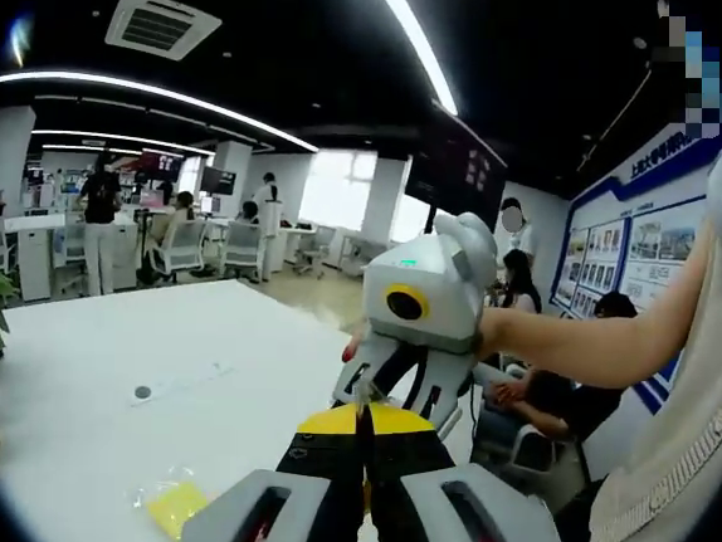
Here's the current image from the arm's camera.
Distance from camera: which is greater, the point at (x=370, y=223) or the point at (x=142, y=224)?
point at (x=370, y=223)
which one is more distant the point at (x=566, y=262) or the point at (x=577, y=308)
point at (x=566, y=262)
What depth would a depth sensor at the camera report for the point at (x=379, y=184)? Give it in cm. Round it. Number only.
526
